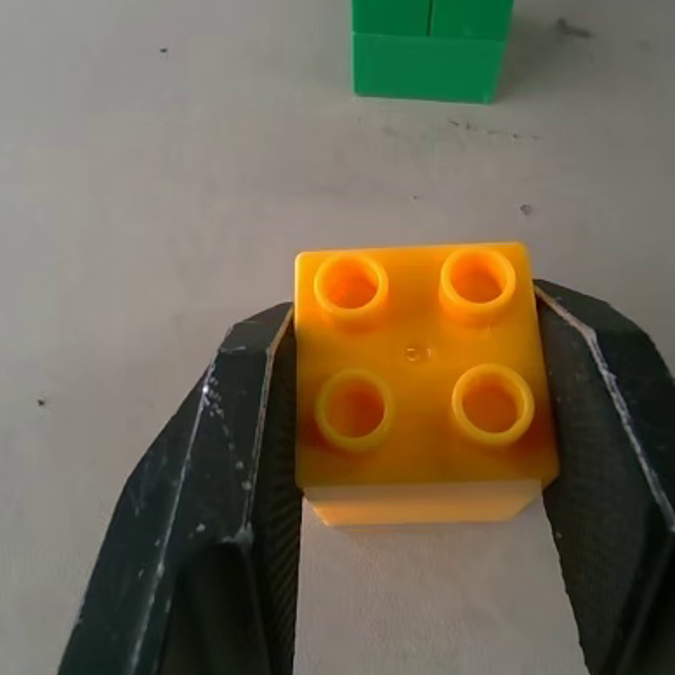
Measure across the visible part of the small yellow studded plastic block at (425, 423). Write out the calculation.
Actual span ≈ 3.8 cm
Endpoints: (420, 247), (429, 523)
Apparent span = √((429 − 420)² + (523 − 247)²) = 276 px
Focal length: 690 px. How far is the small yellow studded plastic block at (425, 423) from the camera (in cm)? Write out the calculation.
Distance from the camera = focal length × actual span ÷ apparent span = 690 × 3.8 ÷ 276 = 9.5 cm
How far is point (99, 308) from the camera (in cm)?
12.9
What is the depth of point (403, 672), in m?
0.095
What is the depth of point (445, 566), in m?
0.096
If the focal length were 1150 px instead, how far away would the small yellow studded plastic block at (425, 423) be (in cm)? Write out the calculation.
Distance from the camera = focal length × actual span ÷ apparent span = 1150 × 3.8 ÷ 276 = 15.8 cm
